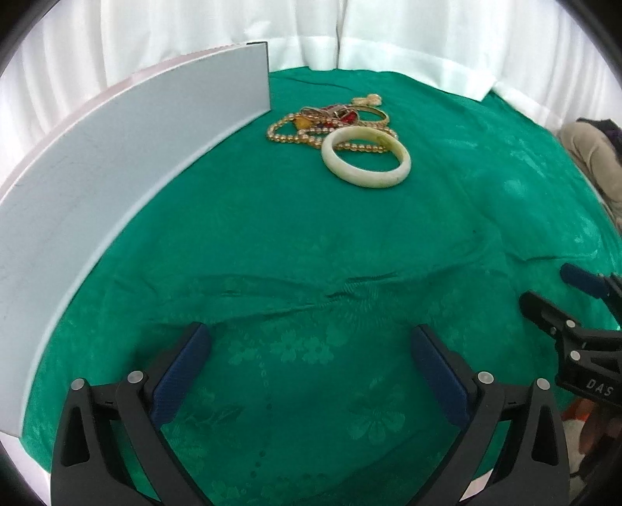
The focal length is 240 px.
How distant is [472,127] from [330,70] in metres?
0.332

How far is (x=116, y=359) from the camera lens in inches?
3.47

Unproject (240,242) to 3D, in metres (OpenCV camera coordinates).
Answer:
(-0.040, -0.008, 0.135)

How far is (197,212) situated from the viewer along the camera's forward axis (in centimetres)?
15.3

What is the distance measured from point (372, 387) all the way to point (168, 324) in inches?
3.99

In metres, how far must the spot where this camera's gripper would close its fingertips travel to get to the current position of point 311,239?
0.045

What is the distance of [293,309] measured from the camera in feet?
0.359

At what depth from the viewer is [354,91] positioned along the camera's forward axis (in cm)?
32.2

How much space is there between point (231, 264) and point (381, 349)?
0.088 meters

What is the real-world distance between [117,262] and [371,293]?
0.539 ft

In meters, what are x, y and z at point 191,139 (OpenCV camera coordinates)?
(-0.106, -0.107, 0.180)

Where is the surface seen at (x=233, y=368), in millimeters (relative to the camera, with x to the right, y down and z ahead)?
(-33, 48, 93)

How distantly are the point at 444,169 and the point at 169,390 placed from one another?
0.247 m

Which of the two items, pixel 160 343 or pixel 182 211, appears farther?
pixel 182 211

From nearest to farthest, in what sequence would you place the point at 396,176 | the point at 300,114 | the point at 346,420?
the point at 346,420 < the point at 396,176 < the point at 300,114

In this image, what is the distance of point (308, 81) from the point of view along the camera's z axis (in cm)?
35.9

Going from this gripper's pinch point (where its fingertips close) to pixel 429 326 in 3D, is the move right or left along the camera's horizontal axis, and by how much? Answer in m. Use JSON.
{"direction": "right", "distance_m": 0.053}

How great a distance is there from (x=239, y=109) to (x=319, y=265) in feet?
0.673

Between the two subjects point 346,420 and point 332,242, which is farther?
point 332,242

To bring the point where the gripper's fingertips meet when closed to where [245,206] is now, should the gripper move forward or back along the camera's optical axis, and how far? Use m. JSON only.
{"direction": "forward", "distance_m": 0.024}

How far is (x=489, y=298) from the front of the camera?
0.356ft

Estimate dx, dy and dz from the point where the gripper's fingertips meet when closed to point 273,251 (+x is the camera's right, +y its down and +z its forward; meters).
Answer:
(-0.019, -0.038, 0.000)

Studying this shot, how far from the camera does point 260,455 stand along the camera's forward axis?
72 mm

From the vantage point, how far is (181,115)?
0.155 m

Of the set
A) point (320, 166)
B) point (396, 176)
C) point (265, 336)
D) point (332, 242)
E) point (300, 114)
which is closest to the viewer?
point (265, 336)

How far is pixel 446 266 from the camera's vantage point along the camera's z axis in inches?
4.79

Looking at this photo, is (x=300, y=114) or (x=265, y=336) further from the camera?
(x=300, y=114)
